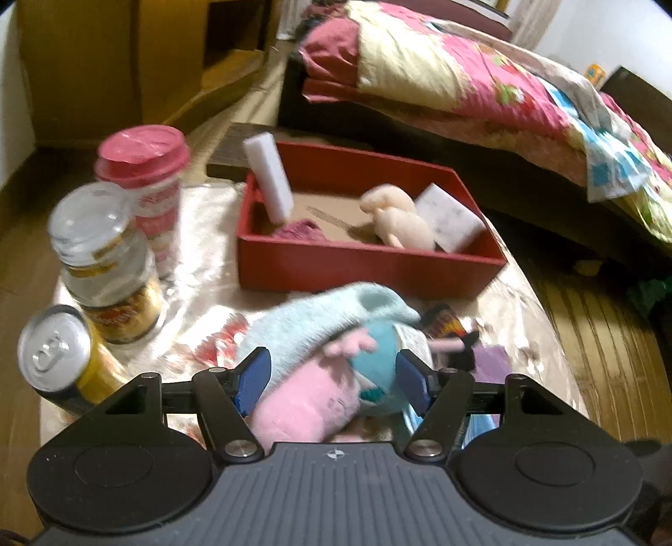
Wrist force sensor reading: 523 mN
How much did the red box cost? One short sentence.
I can't tell the red box's price from a photo.

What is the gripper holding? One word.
Nothing

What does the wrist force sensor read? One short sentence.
The wrist force sensor reads 523 mN.

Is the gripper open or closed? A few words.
It is open.

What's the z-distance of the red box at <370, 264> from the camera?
289 millimetres

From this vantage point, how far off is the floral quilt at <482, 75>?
443 millimetres

